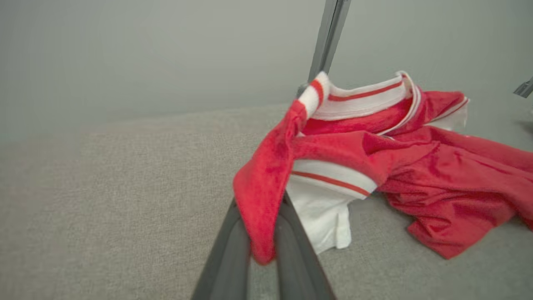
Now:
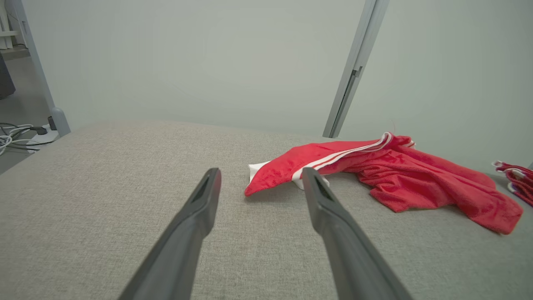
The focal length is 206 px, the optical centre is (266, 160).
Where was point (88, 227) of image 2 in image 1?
out of view
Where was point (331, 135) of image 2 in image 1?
hidden
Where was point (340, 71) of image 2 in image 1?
out of view
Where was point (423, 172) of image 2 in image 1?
[490, 192]
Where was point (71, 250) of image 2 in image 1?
out of view
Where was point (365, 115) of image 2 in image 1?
[358, 48]
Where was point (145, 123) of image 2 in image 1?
[44, 153]
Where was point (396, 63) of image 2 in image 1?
out of view
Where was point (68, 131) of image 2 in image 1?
out of view
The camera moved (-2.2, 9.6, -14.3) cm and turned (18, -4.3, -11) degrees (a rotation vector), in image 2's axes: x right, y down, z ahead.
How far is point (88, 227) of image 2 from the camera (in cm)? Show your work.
Match in image 1: out of view, so can't triangulate
Depth by eye: about 19.5 cm
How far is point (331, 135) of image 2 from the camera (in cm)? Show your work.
Match in image 1: hidden, so can't triangulate
Depth by eye: about 79.6 cm
